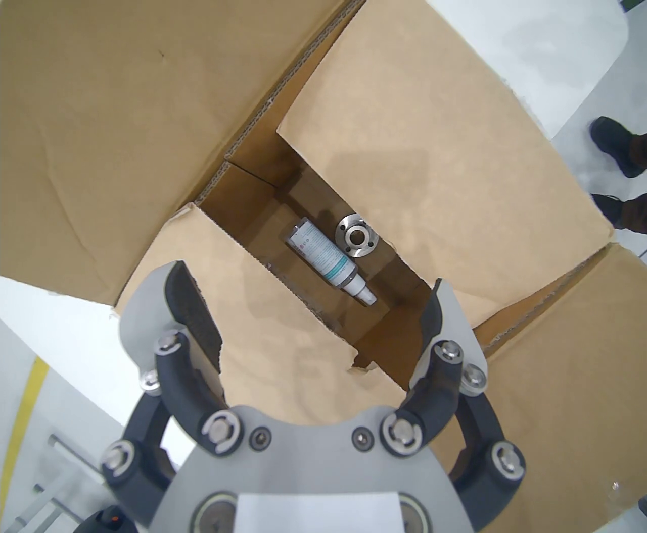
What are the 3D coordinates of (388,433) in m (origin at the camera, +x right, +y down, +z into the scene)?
(0.017, 0.039, 0.055)

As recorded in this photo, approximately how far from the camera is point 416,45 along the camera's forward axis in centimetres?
14.4

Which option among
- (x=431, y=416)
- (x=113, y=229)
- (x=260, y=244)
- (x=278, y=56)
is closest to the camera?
(x=431, y=416)

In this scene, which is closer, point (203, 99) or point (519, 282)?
point (203, 99)

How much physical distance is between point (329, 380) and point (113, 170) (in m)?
0.21

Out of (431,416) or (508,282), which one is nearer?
(431,416)

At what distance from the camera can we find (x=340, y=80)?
160 millimetres

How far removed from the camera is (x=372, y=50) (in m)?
0.15

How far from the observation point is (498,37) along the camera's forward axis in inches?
10.42

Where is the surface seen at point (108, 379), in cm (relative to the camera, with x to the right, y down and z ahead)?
(-36.0, 19.3, 40.0)

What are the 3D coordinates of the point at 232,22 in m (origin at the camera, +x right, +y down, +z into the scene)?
(-0.049, -0.148, 0.135)

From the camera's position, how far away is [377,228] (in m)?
0.19

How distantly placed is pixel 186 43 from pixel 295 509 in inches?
8.62

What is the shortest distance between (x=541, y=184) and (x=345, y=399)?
8.15 inches

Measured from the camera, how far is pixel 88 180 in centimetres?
15.5

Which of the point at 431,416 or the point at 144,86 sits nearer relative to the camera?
the point at 431,416

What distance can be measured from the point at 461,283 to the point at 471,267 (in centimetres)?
1.4

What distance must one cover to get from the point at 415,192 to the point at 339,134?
7.0 centimetres

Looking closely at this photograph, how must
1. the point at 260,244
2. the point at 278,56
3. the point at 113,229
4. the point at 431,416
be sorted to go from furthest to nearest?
the point at 260,244 → the point at 113,229 → the point at 278,56 → the point at 431,416

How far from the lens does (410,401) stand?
6.7cm

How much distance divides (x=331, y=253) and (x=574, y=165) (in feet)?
1.11

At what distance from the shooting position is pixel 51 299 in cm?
37.6

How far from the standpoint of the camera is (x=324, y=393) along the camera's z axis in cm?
18.9
